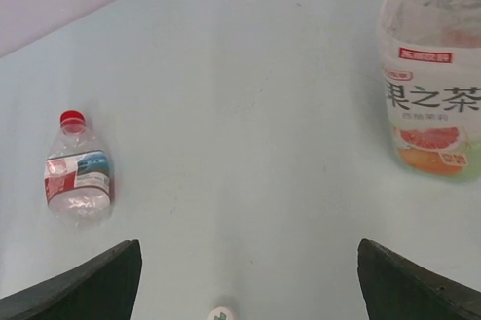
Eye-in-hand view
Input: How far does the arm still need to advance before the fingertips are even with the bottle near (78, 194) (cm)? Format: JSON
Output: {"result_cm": 21.2}
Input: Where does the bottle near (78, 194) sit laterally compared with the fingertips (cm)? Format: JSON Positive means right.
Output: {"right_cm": -20.3}
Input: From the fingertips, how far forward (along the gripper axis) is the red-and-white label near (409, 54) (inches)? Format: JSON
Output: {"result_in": 4.1}
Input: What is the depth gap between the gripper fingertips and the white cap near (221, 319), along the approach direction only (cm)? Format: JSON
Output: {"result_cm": 6.5}
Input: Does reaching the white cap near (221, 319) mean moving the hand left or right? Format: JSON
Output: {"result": "left"}
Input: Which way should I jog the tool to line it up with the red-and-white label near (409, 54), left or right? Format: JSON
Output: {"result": "right"}
